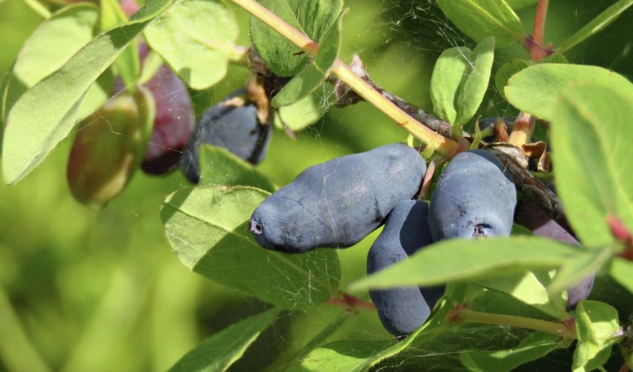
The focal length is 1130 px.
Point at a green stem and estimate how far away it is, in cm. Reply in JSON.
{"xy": [512, 321], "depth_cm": 14.0}
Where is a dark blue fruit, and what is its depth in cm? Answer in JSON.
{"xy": [338, 200], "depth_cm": 12.5}
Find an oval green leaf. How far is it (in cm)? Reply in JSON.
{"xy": [237, 250], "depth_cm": 14.7}
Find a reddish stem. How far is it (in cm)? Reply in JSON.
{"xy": [350, 303], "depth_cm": 15.5}
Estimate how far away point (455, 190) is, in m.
0.12
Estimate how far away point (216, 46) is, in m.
0.17
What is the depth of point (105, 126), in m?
0.18
